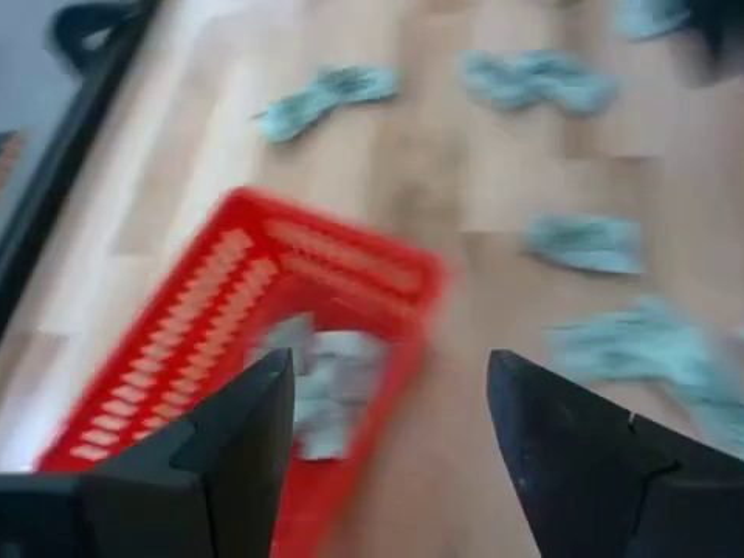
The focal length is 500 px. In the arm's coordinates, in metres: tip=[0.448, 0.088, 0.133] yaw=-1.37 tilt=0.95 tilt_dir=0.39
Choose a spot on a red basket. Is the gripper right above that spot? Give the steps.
Red basket: at (278, 262)
Going straight down, the gripper lands at: (446, 480)
Gap right in the picture ≈ -0.071 m
Gap up in the picture ≈ 0.106 m
Picture right, in the arm's axes = (cos(yaw), sin(yaw)) = (cos(-1.37), sin(-1.37)) = (0.199, -0.980)
Picture up, in the arm's axes = (-sin(yaw), cos(yaw)) = (0.980, 0.199)
Move = gap right × picture right + gap up × picture up = -0.071 × (0.199, -0.980) + 0.106 × (0.980, 0.199) = (0.090, 0.091) m
Target = tip + move = (0.448, 0.088) + (0.090, 0.091) = (0.538, 0.179) m
Length of the move = √(0.090² + 0.091²) = 0.128 m
Lined up (within 0.02 m)? 0.128 ≥ 0.02, so no
